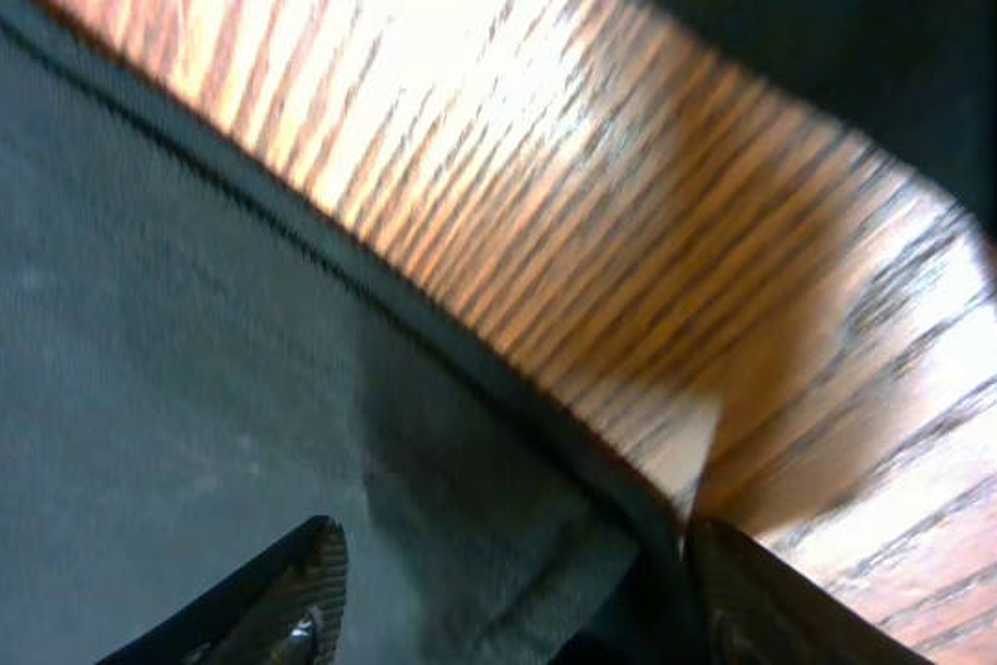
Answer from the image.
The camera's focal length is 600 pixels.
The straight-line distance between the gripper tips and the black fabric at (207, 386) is 6.2 centimeters.
